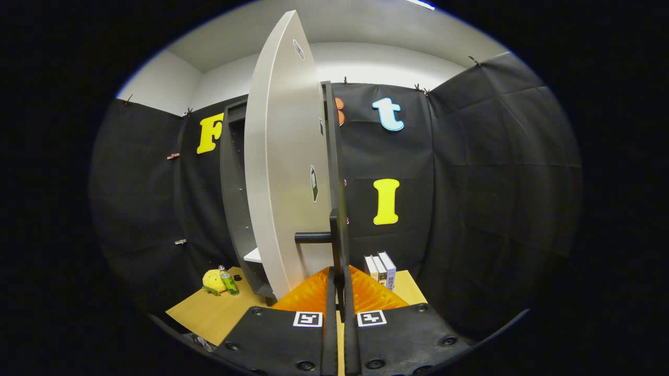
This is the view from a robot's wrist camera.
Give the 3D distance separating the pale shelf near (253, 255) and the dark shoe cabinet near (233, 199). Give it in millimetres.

Just about 253 millimeters.

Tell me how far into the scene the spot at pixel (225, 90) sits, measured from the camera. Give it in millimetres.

Roughly 840 millimeters from the viewpoint.

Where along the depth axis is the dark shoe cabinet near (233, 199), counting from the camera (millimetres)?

512 millimeters.

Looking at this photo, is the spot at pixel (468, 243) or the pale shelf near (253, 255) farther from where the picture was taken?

the spot at pixel (468, 243)

